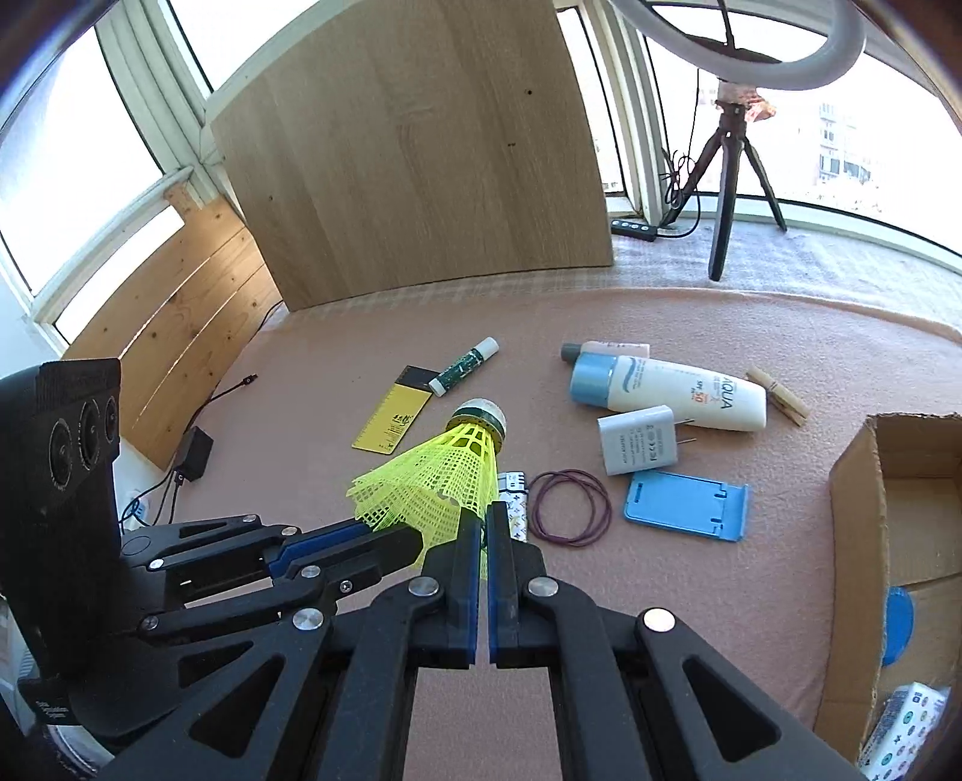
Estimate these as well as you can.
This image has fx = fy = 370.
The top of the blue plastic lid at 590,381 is 3 cm above the table.
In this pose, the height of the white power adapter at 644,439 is 4 cm.
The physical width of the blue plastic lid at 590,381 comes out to 3 cm.
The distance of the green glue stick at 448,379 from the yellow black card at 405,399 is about 5 cm.
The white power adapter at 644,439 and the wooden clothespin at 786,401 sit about 12 cm from each other.
